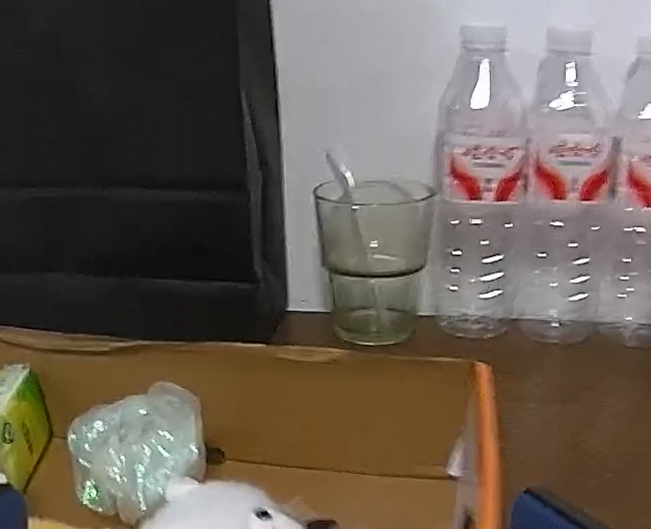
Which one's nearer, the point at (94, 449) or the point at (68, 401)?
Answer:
The point at (94, 449).
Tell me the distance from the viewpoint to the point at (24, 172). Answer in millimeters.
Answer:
487 millimetres.
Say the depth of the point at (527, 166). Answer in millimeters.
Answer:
504 millimetres.
